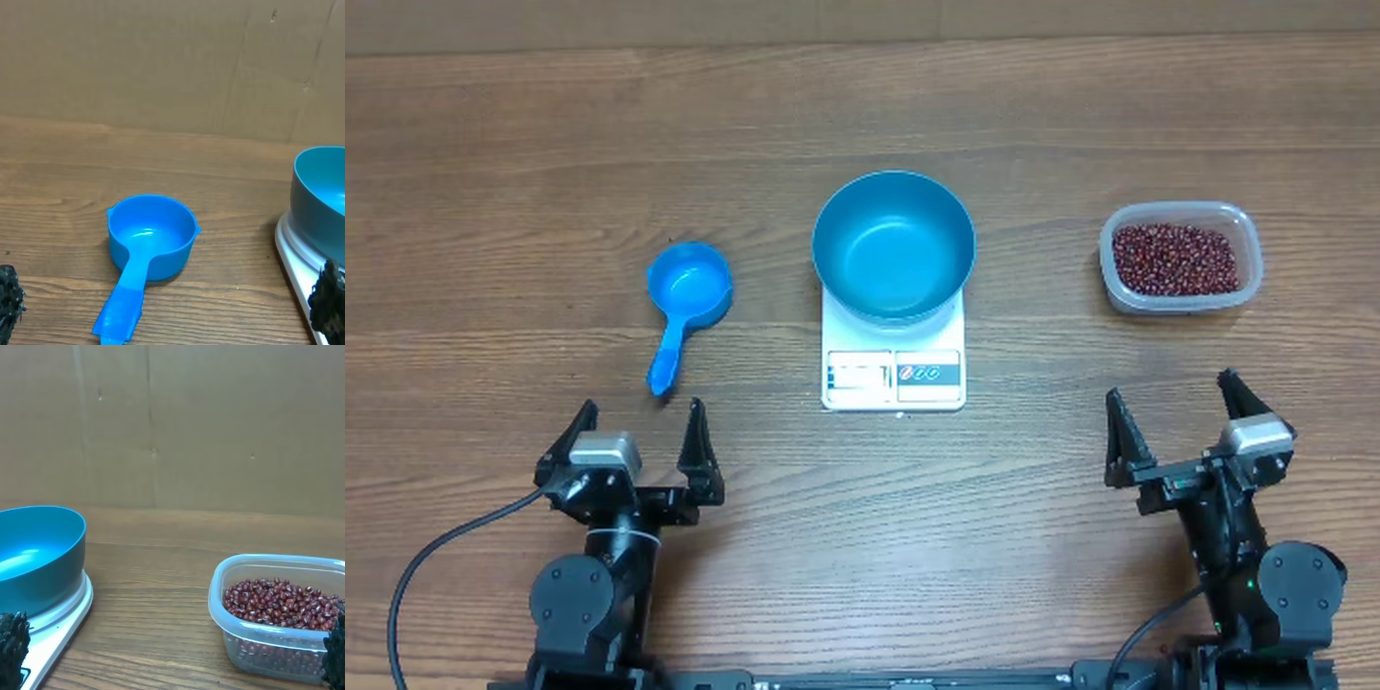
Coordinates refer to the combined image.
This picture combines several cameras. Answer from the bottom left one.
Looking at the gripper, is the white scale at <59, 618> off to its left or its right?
left
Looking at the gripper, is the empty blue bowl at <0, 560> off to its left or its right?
left
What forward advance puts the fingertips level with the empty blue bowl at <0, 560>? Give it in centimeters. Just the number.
25.8
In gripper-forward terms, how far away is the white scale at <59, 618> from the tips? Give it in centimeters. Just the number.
17.9
